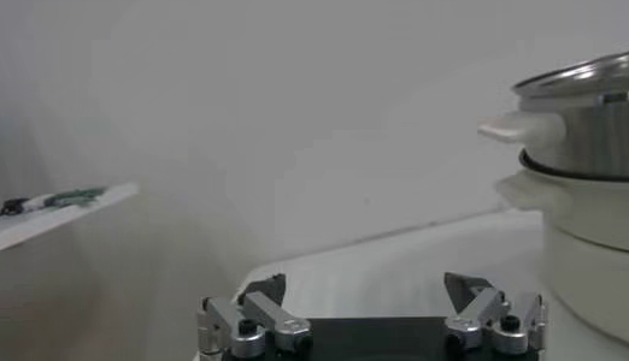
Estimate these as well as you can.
Where along the depth axis is the surface at (77,7), counting from the camera?
Options: 661 millimetres | 186 millimetres | 99 millimetres | 351 millimetres
661 millimetres
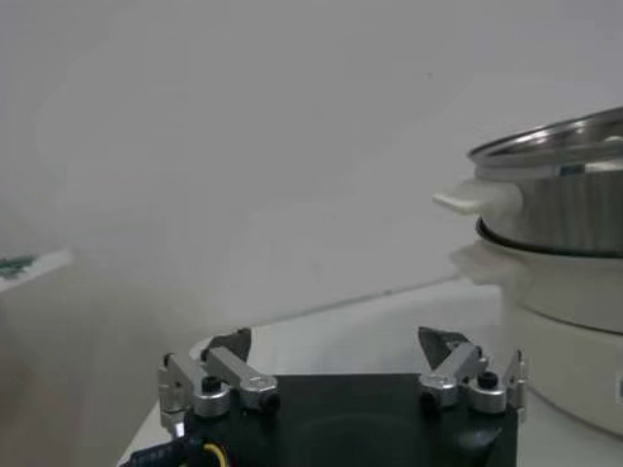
Where along the depth axis is the surface at (225,59), counting from the camera?
Options: 1206 millimetres | 614 millimetres
614 millimetres
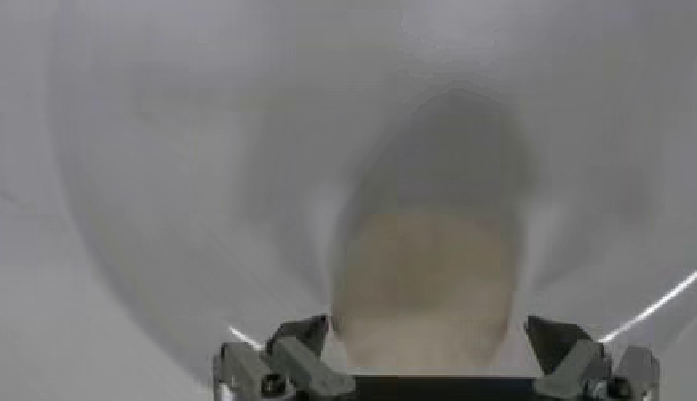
Where along the depth axis is the surface at (646,63), counting from the camera?
Options: 130 millimetres | 416 millimetres | 233 millimetres | 73 millimetres
233 millimetres
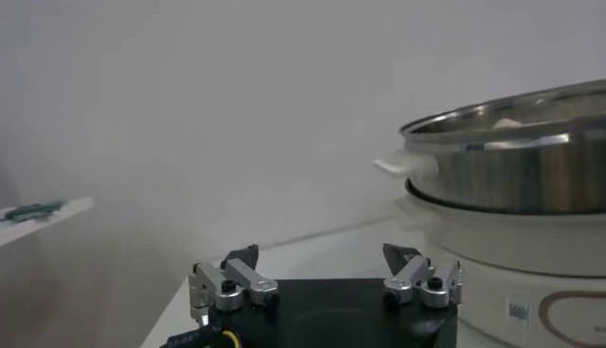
Where along the depth axis is the surface at (424,79), counting from the camera?
Options: 79 millimetres | 626 millimetres | 157 millimetres | 314 millimetres
626 millimetres
